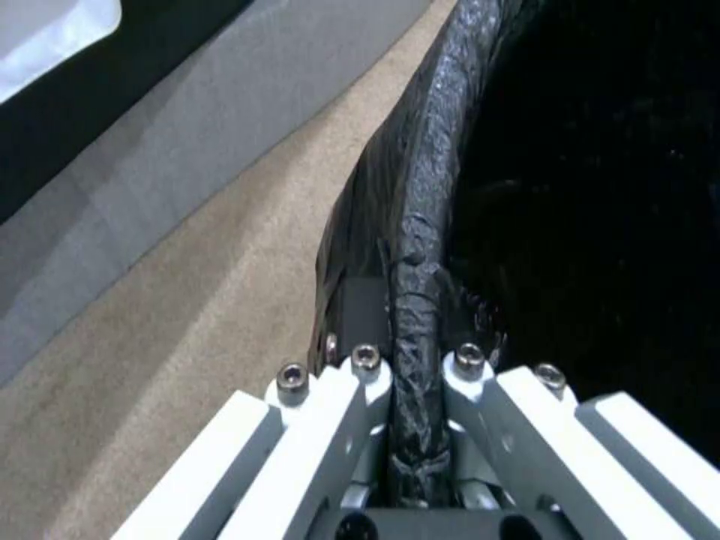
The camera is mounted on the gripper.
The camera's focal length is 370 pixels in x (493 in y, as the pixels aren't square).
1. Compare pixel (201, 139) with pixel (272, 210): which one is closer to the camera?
The nearer one is pixel (201, 139).
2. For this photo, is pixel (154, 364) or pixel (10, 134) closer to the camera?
Pixel (10, 134) is closer to the camera.
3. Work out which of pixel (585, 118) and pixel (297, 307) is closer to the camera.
The nearer one is pixel (585, 118).
